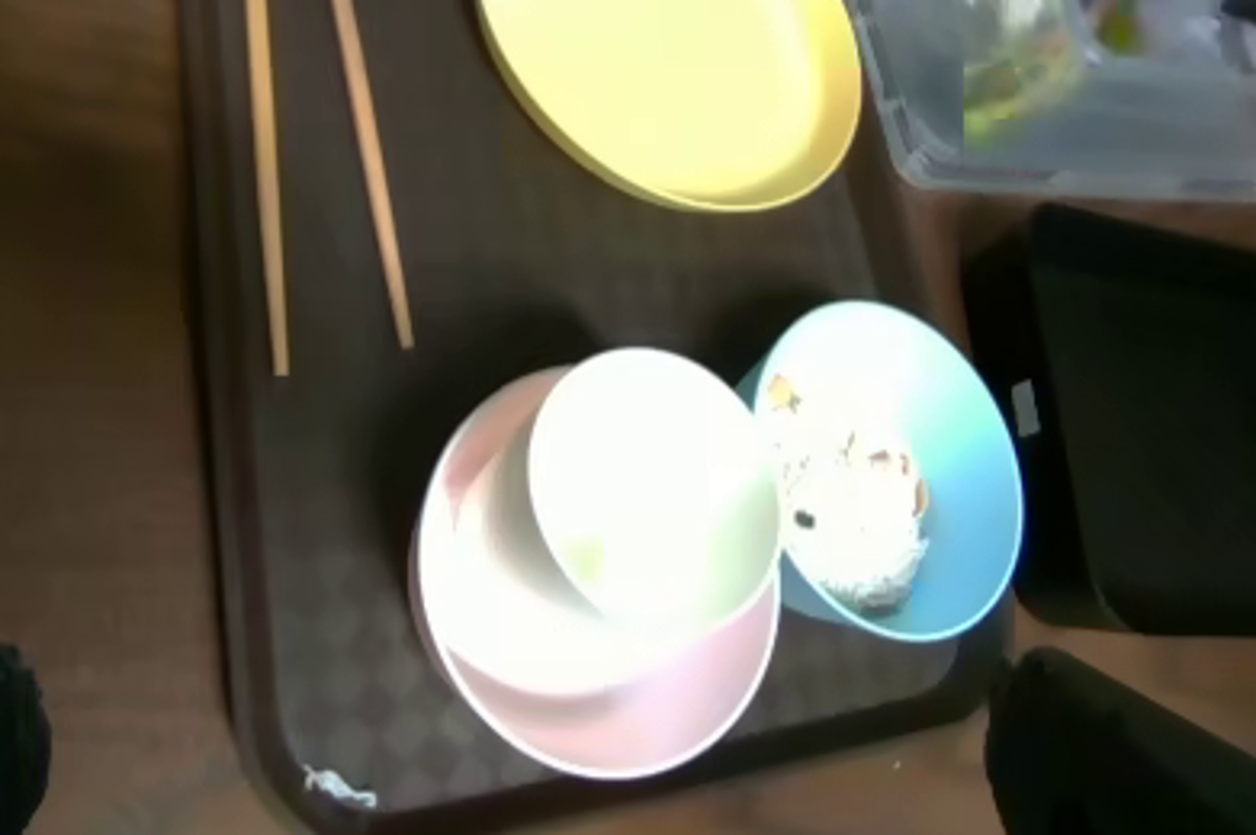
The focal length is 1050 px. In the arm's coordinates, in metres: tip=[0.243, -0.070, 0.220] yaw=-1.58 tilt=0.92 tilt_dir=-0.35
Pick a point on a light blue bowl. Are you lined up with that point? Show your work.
Light blue bowl: at (920, 415)
Where the gripper would land if lowered straight down: (171, 743)
Error right in the image ≈ 0.270 m
Error up in the image ≈ 0.127 m
Image right, in the arm's axes = (cos(yaw), sin(yaw)) = (cos(-1.58), sin(-1.58)) = (-0.009, -1.000)
Image up, in the arm's axes = (-sin(yaw), cos(yaw)) = (1.000, -0.009)
Move = error right × image right + error up × image up = 0.270 × (-0.009, -1.000) + 0.127 × (1.000, -0.009) = (0.125, -0.271) m
Target = tip + move = (0.243, -0.070) + (0.125, -0.271) = (0.368, -0.341) m
Distance to move = √(0.125² + (-0.271)²) = 0.298 m
Lined up (within 0.02 m)? 0.298 ≥ 0.02, so no
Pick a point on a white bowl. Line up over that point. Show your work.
White bowl: at (647, 486)
Where the gripper would land if lowered straight down: (171, 743)
Error right in the image ≈ 0.101 m
Error up in the image ≈ 0.064 m
Image right, in the arm's axes = (cos(yaw), sin(yaw)) = (cos(-1.58), sin(-1.58)) = (-0.009, -1.000)
Image up, in the arm's axes = (-sin(yaw), cos(yaw)) = (1.000, -0.009)
Move = error right × image right + error up × image up = 0.101 × (-0.009, -1.000) + 0.064 × (1.000, -0.009) = (0.063, -0.102) m
Target = tip + move = (0.243, -0.070) + (0.063, -0.102) = (0.306, -0.172) m
Distance to move = √(0.063² + (-0.102)²) = 0.120 m
Already lined up (within 0.02 m)? 0.120 ≥ 0.02, so no
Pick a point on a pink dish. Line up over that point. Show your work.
Pink dish: at (637, 727)
Where the gripper would land if lowered straight down: (171, 743)
Error right in the image ≈ 0.128 m
Error up in the image ≈ 0.006 m
Image right, in the arm's axes = (cos(yaw), sin(yaw)) = (cos(-1.58), sin(-1.58)) = (-0.009, -1.000)
Image up, in the arm's axes = (-sin(yaw), cos(yaw)) = (1.000, -0.009)
Move = error right × image right + error up × image up = 0.128 × (-0.009, -1.000) + 0.006 × (1.000, -0.009) = (0.005, -0.128) m
Target = tip + move = (0.243, -0.070) + (0.005, -0.128) = (0.248, -0.198) m
Distance to move = √(0.005² + (-0.128)²) = 0.128 m
Already lined up (within 0.02 m)? 0.128 ≥ 0.02, so no
